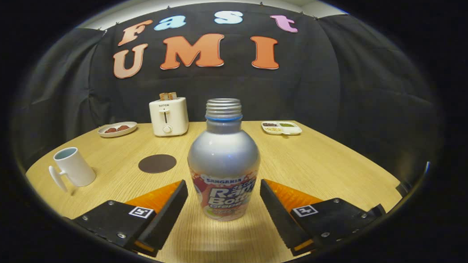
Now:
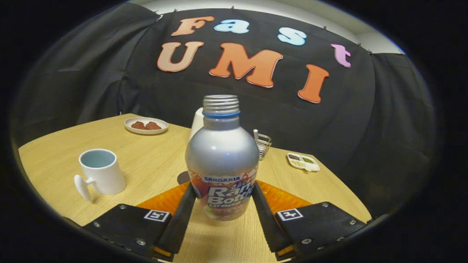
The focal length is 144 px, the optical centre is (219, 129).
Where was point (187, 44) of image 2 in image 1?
[134, 49]
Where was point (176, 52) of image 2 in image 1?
[126, 58]
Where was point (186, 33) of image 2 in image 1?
[130, 40]
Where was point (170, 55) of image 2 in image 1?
[122, 63]
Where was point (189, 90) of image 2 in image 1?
[148, 88]
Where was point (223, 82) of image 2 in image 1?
[176, 72]
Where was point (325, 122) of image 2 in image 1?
[291, 83]
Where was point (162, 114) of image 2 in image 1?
[133, 117]
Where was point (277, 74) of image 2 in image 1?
[223, 52]
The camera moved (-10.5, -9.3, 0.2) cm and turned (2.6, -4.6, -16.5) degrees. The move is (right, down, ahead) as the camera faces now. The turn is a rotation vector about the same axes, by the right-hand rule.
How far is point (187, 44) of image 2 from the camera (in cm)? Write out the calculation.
In image 1: (134, 49)
Lens distortion: too large to triangulate
Estimated depth: about 80.4 cm
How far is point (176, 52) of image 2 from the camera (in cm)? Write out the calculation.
In image 1: (126, 58)
Lens distortion: too large to triangulate
Estimated depth: about 83.1 cm
